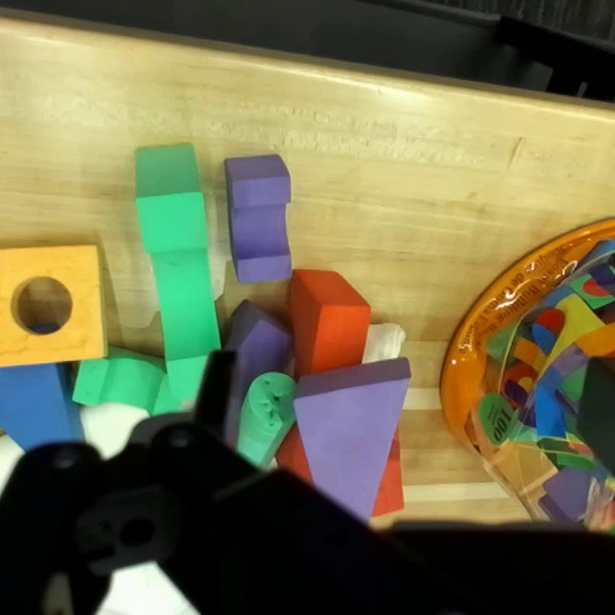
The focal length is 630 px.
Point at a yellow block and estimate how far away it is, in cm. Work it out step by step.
Position in the image: (7, 267)
Opposite edges: (37, 247), (44, 363)
Size in the image = sqrt((44 - 37)^2 + (363 - 247)^2) = 116 px
Real size ≈ 7.4 cm
Depth = focal length * real size / size in the image = 630 * 7.4 / 116 = 40.2 cm
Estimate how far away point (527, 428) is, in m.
0.478
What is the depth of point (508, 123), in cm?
44.1
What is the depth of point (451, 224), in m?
0.479
